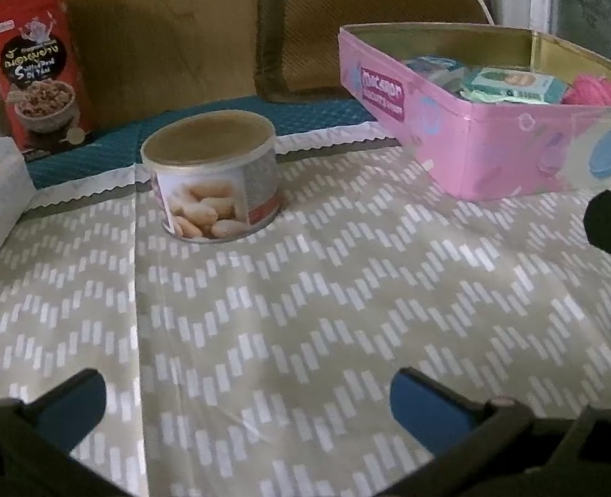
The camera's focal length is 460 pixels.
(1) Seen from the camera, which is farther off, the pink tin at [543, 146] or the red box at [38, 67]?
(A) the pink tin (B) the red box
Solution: B
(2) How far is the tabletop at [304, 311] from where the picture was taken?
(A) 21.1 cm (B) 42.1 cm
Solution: A
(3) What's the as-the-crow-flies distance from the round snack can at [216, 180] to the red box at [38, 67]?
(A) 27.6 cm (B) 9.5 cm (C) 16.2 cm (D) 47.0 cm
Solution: A
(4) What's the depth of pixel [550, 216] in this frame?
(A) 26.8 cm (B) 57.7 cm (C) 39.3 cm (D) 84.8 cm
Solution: A
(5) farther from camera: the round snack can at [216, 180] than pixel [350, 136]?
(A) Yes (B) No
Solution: B
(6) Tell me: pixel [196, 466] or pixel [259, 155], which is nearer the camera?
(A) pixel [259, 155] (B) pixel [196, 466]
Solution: B
